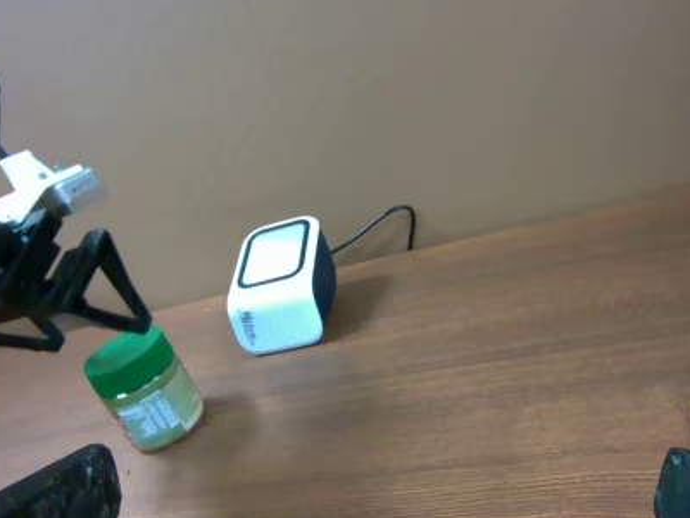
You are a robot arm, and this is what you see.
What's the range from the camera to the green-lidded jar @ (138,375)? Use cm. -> About 42.8 cm.
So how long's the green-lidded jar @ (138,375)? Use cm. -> About 9.5 cm.
